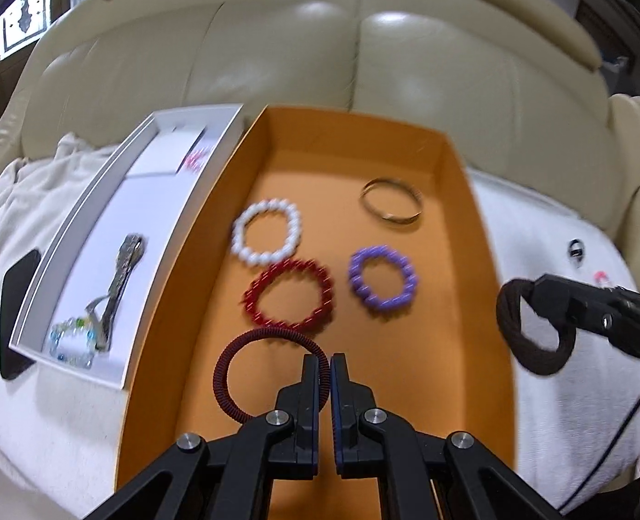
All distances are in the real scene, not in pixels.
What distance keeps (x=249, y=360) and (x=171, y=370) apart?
5.2 cm

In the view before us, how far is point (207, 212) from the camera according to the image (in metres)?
0.186

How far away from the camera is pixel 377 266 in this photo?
222 millimetres

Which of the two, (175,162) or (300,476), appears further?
(175,162)

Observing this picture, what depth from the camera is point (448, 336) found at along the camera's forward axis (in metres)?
0.193

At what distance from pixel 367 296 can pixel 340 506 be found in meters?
0.145

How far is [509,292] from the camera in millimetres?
104

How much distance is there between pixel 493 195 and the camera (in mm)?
342

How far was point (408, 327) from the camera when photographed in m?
0.195

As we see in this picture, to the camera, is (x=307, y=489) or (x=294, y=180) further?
(x=294, y=180)

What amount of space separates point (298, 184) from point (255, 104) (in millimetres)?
174

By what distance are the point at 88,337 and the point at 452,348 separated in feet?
0.938

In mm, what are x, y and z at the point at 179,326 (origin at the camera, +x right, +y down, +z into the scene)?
(-87, 39, 155)

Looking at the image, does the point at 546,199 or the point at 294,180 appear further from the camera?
the point at 546,199

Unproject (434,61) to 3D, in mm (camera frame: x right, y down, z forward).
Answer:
(169, -304, 323)

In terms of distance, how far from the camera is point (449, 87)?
1.075ft

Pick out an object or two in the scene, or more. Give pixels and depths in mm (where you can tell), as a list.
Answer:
- metal clip [122, 277]: 198 mm
- sofa [366, 57]: 348 mm
- dark red coil hair tie [246, 356]
- clear-bead bracelet [72, 342]

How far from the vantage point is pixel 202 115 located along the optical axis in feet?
1.087
